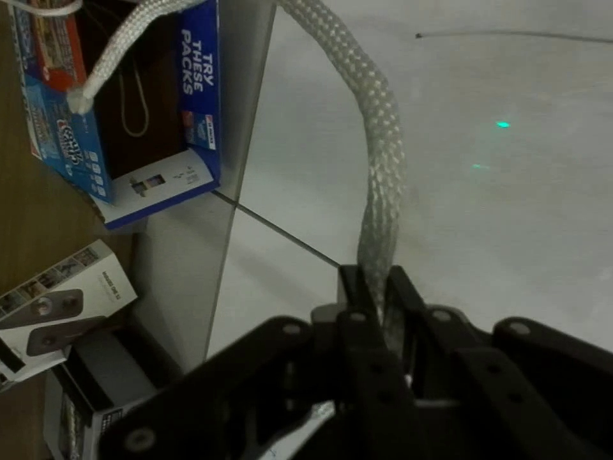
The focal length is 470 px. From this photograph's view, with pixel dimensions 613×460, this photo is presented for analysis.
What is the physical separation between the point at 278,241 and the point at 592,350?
0.511 meters

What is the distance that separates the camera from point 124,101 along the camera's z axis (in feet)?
2.330

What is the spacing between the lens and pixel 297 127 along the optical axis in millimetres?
568

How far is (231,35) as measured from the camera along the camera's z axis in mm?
628

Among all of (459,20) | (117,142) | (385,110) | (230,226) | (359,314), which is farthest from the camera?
(117,142)

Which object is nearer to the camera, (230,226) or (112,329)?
(230,226)

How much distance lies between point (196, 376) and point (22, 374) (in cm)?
78.4

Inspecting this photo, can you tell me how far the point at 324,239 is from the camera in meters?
0.560

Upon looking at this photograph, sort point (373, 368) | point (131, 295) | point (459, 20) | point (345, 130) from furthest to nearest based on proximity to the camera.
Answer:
point (131, 295) > point (345, 130) > point (459, 20) > point (373, 368)

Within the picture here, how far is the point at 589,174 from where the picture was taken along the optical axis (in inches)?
14.30

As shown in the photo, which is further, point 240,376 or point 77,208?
point 77,208

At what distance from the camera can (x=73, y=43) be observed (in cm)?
44.0

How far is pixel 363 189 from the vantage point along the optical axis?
511mm

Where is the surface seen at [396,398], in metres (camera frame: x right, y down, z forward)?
(0.017, 0.032, 0.089)

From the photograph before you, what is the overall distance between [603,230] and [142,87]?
63.8 centimetres

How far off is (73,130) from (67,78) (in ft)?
0.192

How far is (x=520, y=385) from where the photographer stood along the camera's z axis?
0.094m

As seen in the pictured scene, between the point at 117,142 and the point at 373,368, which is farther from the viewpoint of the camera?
the point at 117,142

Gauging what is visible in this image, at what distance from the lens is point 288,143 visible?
0.583 metres

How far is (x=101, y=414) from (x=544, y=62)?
71.3 cm

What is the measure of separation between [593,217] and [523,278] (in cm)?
7.3

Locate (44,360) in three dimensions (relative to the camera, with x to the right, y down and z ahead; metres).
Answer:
(-0.426, 0.213, 0.744)

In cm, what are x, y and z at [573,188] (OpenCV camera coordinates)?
(20.6, -3.2, 37.2)
